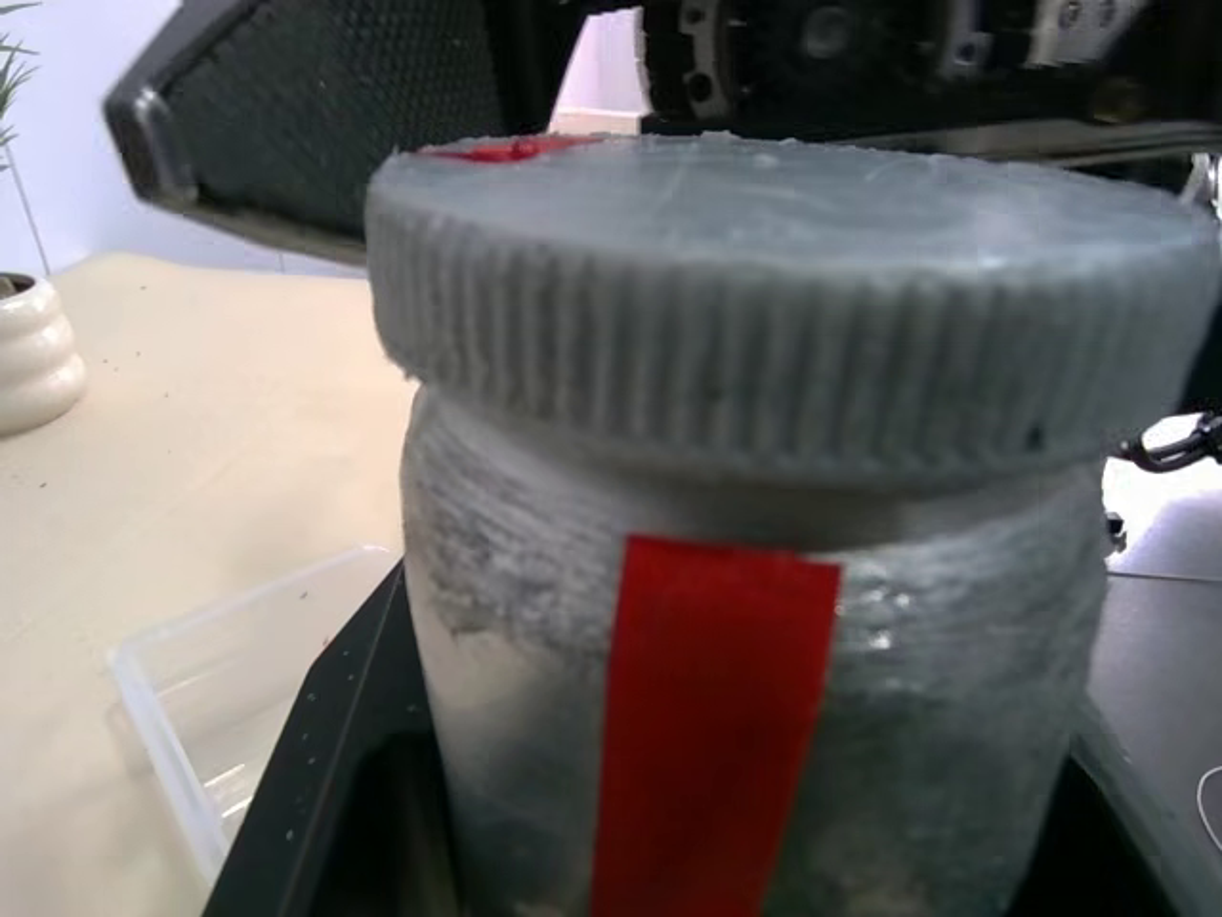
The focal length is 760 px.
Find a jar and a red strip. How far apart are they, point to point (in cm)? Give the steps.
Jar: pixel (860, 363), depth ≈ 4.8 cm
Red strip: pixel (722, 629), depth ≈ 5.5 cm
Difference across the image ≈ 2.0 cm
Depth difference = 5.5 − 4.8 = 0.7 cm
Straight-line distance = √(difference across the image² + depth difference²) = √(2.0² + 0.7²) = 2.1 cm
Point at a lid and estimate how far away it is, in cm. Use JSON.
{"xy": [722, 304], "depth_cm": 4.7}
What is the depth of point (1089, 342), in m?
0.05
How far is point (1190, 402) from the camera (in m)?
0.08
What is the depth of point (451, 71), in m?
0.09
